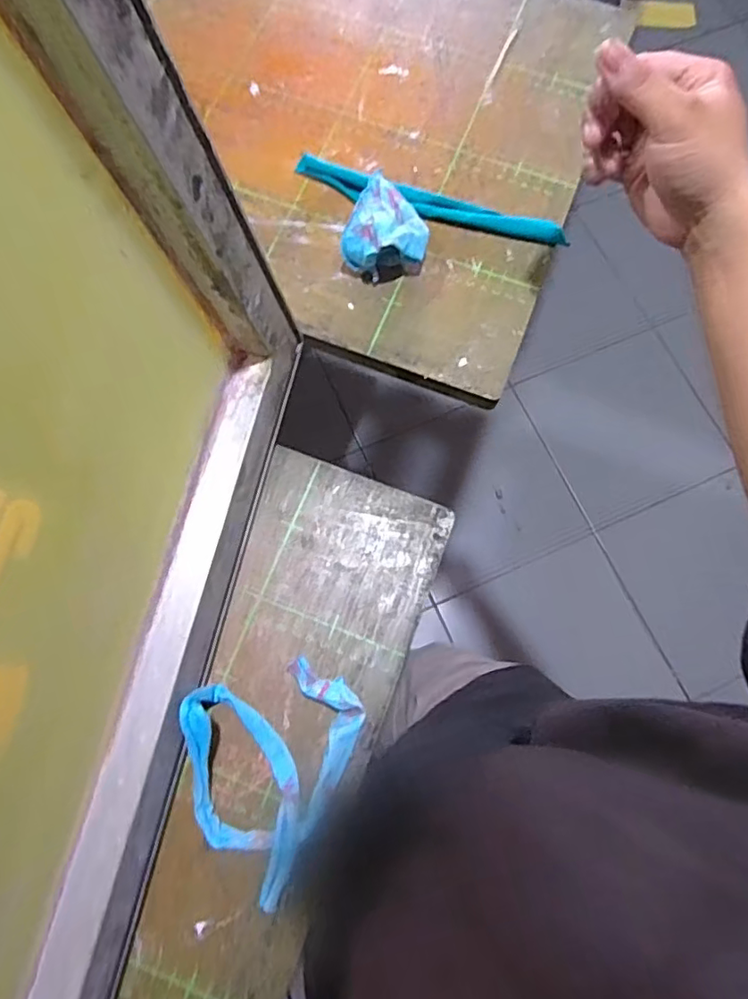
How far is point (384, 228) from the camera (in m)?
0.401
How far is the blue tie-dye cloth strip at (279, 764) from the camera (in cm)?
32.3
